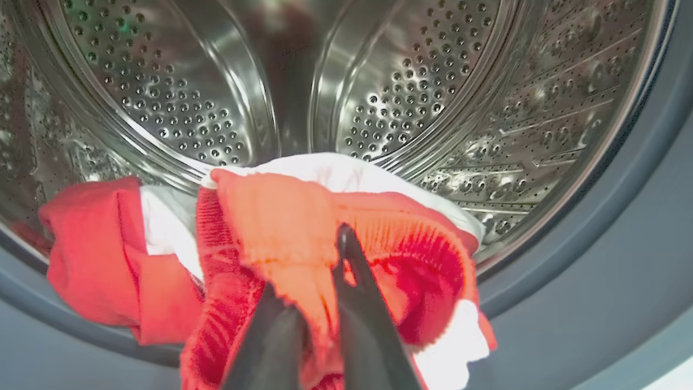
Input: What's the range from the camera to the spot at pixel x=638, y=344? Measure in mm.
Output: The spot at pixel x=638, y=344 sits about 143 mm away.
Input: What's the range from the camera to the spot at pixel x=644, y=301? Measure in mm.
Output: The spot at pixel x=644, y=301 sits about 145 mm away.
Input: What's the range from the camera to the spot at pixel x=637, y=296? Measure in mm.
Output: The spot at pixel x=637, y=296 sits about 148 mm away.
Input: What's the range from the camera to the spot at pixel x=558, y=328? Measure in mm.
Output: The spot at pixel x=558, y=328 sits about 170 mm away.
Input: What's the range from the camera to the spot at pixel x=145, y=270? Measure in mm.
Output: The spot at pixel x=145, y=270 sits about 188 mm away.
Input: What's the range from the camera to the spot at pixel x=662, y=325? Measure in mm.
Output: The spot at pixel x=662, y=325 sits about 138 mm away.
